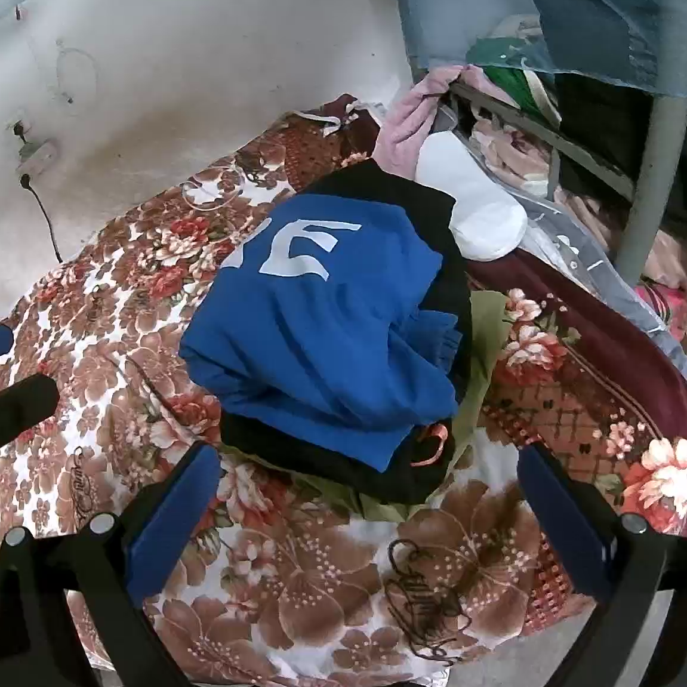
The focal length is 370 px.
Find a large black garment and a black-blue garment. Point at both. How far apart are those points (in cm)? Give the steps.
Large black garment: at (406, 484), depth ≈ 32.5 cm
Black-blue garment: at (310, 336), depth ≈ 26.6 cm
Difference in the image plane ≈ 15.7 cm
Depth difference = 32.5 - 26.6 = 5.9 cm
Distance = √(difference in the image plane² + depth difference²) = √(15.7² + 5.9²) = 16.8 cm
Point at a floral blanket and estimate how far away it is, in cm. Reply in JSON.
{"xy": [287, 592], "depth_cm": 36.8}
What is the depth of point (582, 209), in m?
0.538
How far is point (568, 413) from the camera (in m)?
0.383
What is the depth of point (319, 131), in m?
0.923
